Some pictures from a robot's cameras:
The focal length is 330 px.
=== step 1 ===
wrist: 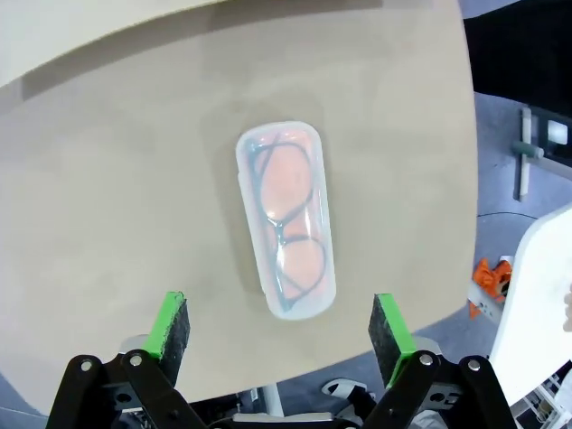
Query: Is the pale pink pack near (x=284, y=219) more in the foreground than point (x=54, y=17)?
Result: no
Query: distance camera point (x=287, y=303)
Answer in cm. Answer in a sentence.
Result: From where the picture was taken, point (x=287, y=303) is about 29.8 cm away.
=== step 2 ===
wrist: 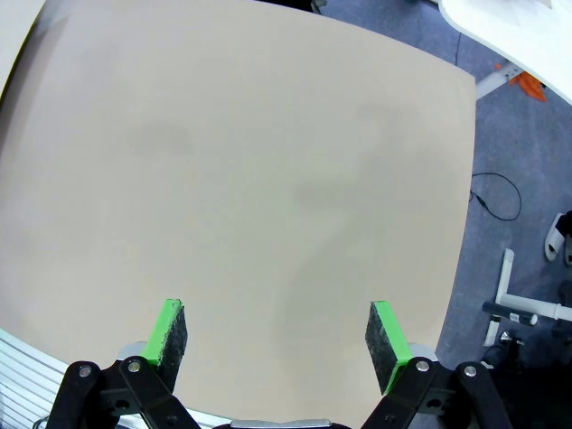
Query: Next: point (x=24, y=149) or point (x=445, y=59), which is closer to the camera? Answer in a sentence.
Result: Looking at point (x=24, y=149) and point (x=445, y=59), what sits nearer the lens is point (x=24, y=149).
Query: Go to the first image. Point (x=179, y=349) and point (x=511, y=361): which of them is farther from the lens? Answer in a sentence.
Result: Ranking point (x=179, y=349) and point (x=511, y=361) by depth, the farther comes out as point (x=511, y=361).
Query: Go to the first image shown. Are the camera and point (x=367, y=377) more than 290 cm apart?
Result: no
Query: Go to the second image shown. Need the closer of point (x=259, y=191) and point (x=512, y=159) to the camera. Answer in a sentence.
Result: Of point (x=259, y=191) and point (x=512, y=159), the camera is closer to point (x=259, y=191).
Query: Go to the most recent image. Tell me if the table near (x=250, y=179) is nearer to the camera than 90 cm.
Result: yes
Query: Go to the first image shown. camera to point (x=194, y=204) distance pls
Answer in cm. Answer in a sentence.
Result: The distance between the camera and point (x=194, y=204) comes out to 24.9 cm.
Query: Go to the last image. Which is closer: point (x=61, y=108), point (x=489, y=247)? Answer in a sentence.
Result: Of the two, point (x=61, y=108) and point (x=489, y=247), the one nearest the camera is point (x=61, y=108).
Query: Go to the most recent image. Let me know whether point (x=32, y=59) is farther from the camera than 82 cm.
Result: no
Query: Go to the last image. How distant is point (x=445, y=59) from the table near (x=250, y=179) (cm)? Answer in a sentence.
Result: The table near (x=250, y=179) and point (x=445, y=59) sit about 160.6 cm from each other.
